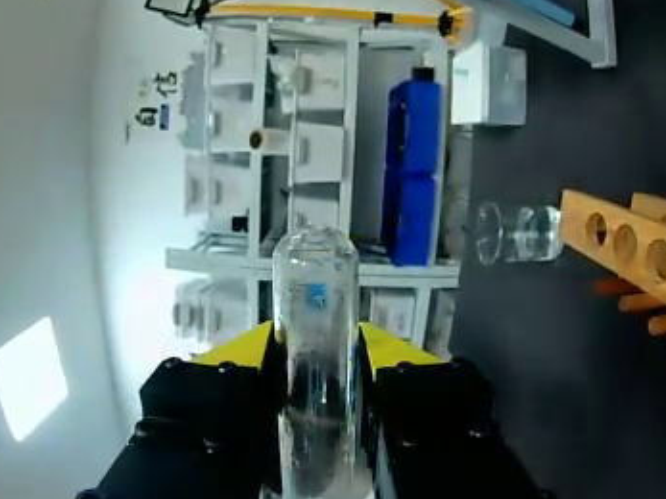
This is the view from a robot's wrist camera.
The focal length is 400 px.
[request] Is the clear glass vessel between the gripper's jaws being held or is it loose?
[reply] Held by the gripper
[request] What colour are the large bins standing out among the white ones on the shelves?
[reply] The large bins are blue.
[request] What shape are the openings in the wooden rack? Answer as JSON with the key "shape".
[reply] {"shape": "round"}
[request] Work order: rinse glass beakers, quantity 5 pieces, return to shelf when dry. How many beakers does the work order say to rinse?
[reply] 5 pieces
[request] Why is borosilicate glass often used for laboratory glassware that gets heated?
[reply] It expands very little when heated, so it is less likely to crack with sudden temperature changes.
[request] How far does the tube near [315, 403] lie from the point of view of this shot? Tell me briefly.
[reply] Close to 0.125m.
